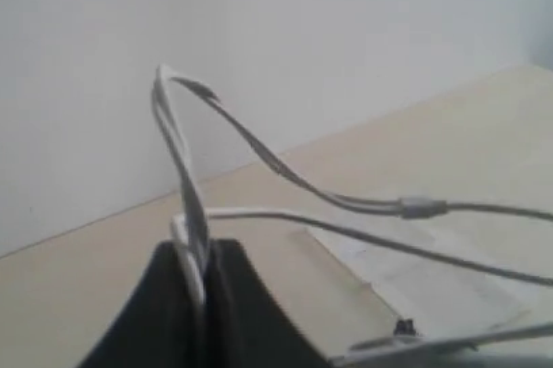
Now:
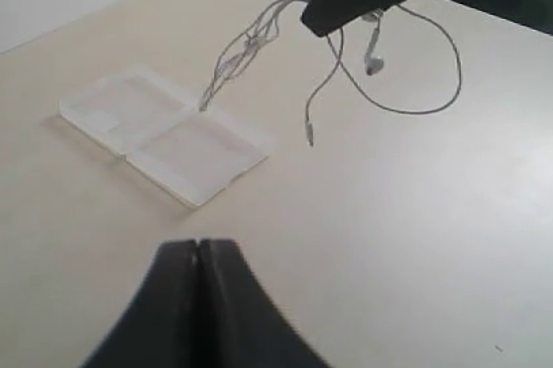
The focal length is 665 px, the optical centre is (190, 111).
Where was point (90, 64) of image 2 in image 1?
[338, 182]
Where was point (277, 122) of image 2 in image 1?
[540, 273]
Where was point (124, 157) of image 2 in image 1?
[369, 285]
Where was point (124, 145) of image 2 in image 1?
[369, 272]
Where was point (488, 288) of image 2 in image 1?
out of view
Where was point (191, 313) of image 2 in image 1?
on the gripper
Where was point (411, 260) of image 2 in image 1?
out of view
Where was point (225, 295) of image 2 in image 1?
on the gripper
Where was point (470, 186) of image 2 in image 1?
out of view
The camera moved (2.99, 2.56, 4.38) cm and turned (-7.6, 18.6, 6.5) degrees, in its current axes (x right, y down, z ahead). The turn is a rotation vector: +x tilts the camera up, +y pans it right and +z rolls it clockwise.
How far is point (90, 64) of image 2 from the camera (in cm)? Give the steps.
Match in image 1: (338, 182)
Lens distortion: small
With the camera's turn undone = (338, 182) rotated by (7.6, -18.6, -6.5) degrees = (121, 88)
Parallax in x = 121 - 90 = 31 px
Pixels from centre = 121 - 190 = -69 px
Depth = (focal length * move right - pixels from centre * move ahead) / parallax = (665 * 2.99 - (-69) * 4.38) / 31 = (1988.35 - (-302.22)) / 31 = 2290.57 / 31 = 73.9 cm
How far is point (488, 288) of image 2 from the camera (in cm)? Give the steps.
Match in image 1: out of view, so can't triangulate
Depth by eye ≈ 51.5 cm
